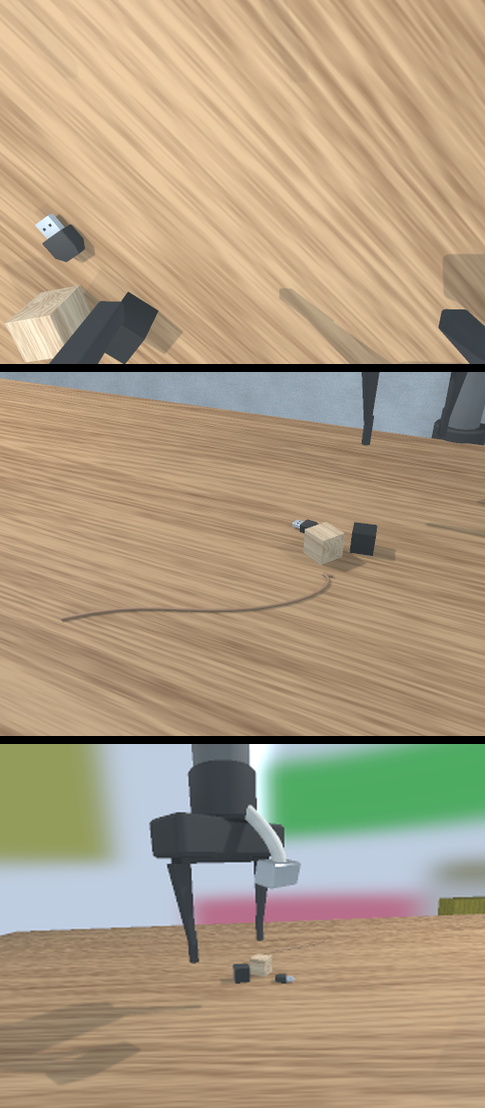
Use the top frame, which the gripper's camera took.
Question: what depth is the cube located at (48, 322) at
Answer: Around 17.0 cm.

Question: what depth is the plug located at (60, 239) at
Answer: Around 17.8 cm.

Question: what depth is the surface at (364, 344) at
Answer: Around 19.9 cm.

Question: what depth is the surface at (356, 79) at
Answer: Around 15.5 cm.

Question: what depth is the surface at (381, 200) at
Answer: Around 17.2 cm.

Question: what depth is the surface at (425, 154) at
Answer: Around 16.3 cm.

